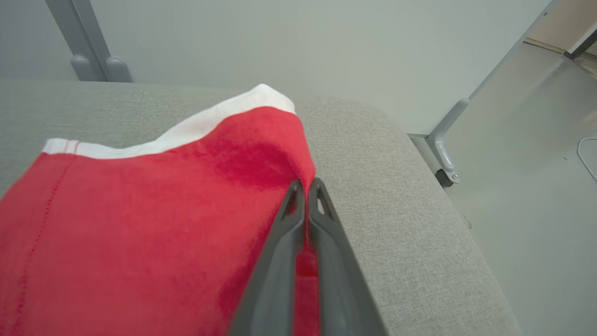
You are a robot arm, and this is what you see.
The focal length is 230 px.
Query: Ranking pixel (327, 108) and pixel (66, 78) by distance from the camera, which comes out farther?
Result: pixel (66, 78)
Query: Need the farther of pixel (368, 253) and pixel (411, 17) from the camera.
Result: pixel (411, 17)
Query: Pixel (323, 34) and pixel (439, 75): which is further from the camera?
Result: pixel (439, 75)
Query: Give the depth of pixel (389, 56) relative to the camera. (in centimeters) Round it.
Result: 58
